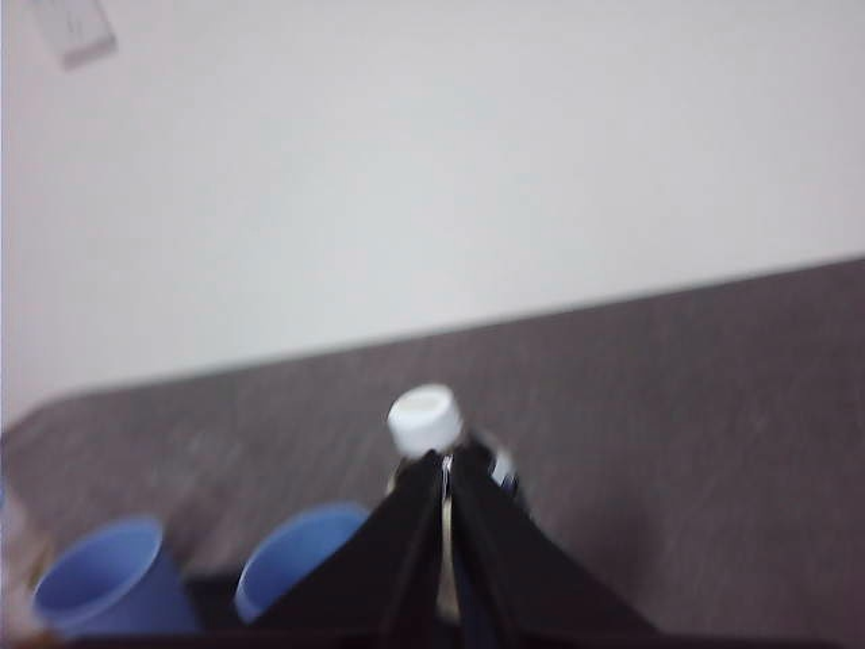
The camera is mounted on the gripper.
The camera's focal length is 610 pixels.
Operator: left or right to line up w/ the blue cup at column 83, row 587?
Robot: left
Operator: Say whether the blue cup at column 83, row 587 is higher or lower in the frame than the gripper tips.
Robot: Lower
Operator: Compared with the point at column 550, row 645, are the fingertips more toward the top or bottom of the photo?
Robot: Top
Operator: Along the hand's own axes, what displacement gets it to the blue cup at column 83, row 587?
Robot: Left: 9.6 in, down: 9.6 in, forward: 8.4 in
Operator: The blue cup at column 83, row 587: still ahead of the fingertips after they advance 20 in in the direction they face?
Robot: No
